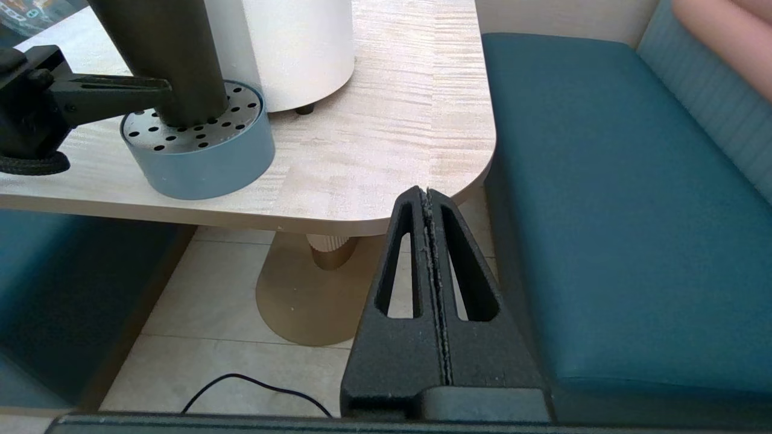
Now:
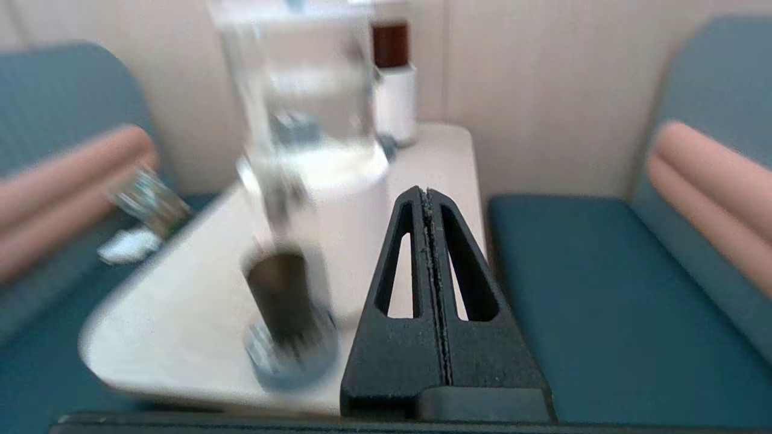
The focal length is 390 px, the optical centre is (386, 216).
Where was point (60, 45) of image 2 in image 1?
out of view
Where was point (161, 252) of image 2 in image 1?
hidden
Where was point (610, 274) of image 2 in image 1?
[612, 121]
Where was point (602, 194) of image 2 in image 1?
[607, 41]
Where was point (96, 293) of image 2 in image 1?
out of view
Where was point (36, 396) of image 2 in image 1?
out of view
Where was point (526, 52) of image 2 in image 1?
out of view
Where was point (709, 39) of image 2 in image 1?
out of view
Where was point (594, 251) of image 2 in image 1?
[595, 98]
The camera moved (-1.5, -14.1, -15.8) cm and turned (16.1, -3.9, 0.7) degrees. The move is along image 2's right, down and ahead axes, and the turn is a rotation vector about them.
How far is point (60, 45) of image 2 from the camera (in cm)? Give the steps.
Match in image 1: out of view, so can't triangulate
Estimated depth ≈ 124.0 cm
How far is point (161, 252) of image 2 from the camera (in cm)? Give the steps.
Match in image 1: hidden, so can't triangulate
Estimated depth ≈ 136.7 cm
